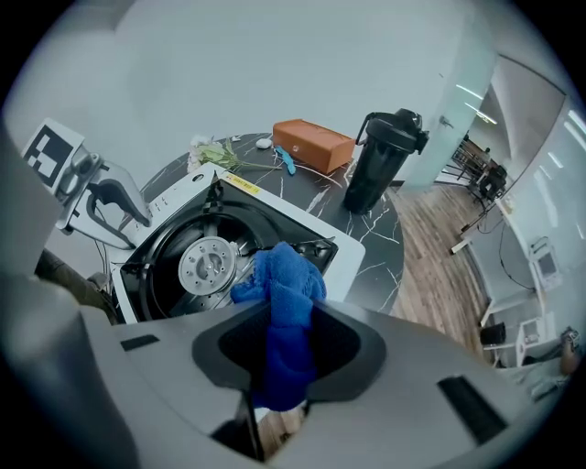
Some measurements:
Going straight from the cloth @ <279, 294> to point <290, 136> covers 0.443 m.
From the camera's viewpoint, the farther of the black bottle @ <380, 175> and the cloth @ <279, 294> is the black bottle.
The depth of the orange box @ <313, 144> is 0.340 m.
From the camera's viewpoint, the farther of point <303, 135> and point <235, 323> is point <303, 135>.
In camera coordinates, point <290, 136> has a depth of 0.376 m.
From the lens, point <336, 315> is about 0.076 m away.
Relative to the camera, point <337, 144> sits at a depth of 0.330 m.
